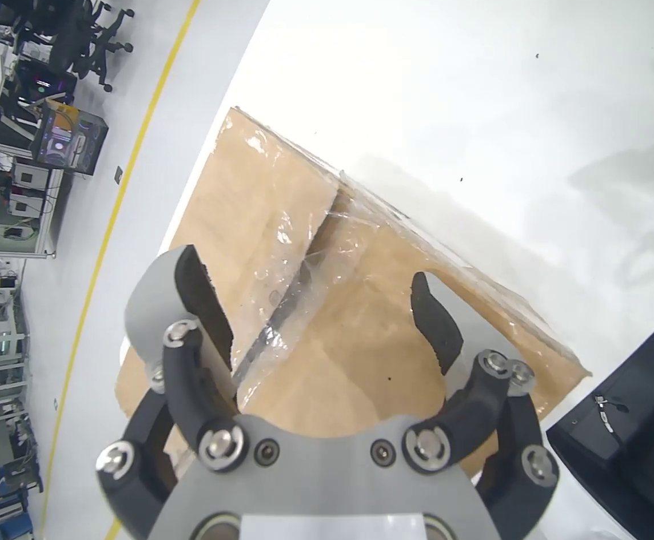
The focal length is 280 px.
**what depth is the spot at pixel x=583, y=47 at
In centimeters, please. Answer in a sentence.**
The spot at pixel x=583, y=47 lies at roughly 20.3 centimeters from the camera.

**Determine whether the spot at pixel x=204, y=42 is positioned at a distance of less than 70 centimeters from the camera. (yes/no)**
No

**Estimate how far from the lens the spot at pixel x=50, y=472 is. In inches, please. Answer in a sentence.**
From where the picture was taken, the spot at pixel x=50, y=472 is about 110.8 inches away.

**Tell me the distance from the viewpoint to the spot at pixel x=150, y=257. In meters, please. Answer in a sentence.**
Measured from the camera, the spot at pixel x=150, y=257 is 1.682 meters away.

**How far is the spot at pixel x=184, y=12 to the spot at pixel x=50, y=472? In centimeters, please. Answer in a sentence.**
The estimated distance from the spot at pixel x=50, y=472 to the spot at pixel x=184, y=12 is 470.1 centimeters.

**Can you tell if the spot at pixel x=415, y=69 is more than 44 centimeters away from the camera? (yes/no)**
No

